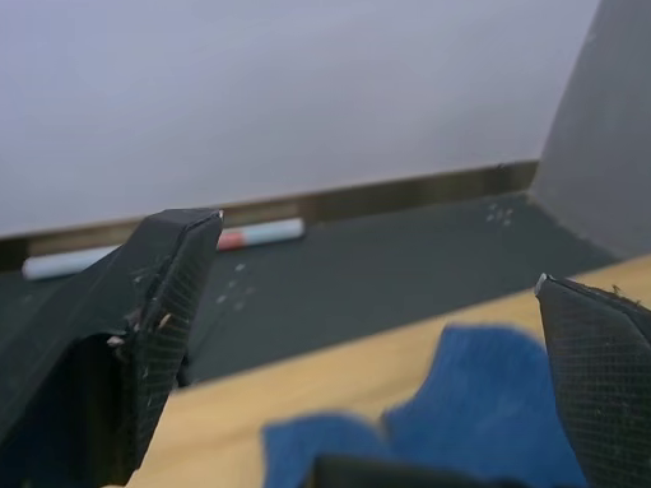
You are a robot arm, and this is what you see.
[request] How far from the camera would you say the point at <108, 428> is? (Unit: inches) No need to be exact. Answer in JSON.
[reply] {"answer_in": 3}
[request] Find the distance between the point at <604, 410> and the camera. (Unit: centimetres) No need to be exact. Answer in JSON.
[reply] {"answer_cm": 8}
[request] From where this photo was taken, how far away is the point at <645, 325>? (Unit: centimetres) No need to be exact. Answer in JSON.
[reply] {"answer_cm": 7}
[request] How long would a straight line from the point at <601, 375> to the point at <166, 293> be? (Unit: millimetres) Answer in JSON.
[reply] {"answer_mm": 68}
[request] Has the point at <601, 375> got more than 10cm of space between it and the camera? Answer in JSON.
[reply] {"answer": false}
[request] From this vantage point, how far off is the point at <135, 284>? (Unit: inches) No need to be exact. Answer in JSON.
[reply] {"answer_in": 3}
